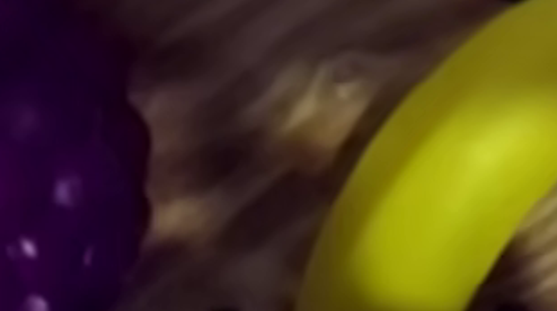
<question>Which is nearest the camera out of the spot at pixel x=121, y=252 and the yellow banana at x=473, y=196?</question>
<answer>the yellow banana at x=473, y=196</answer>
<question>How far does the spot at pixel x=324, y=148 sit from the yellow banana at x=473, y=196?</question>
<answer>4.8 cm</answer>
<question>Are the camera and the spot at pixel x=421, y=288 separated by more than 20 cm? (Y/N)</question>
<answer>N</answer>
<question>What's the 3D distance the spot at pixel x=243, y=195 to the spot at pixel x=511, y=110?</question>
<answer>7.2 cm</answer>
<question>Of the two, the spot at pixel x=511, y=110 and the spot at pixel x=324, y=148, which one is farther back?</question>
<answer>the spot at pixel x=324, y=148</answer>
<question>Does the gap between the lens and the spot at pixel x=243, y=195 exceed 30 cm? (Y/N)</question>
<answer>N</answer>
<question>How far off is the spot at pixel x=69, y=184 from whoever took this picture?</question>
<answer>12.9 cm</answer>
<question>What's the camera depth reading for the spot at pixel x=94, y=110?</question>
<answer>13.3 cm</answer>
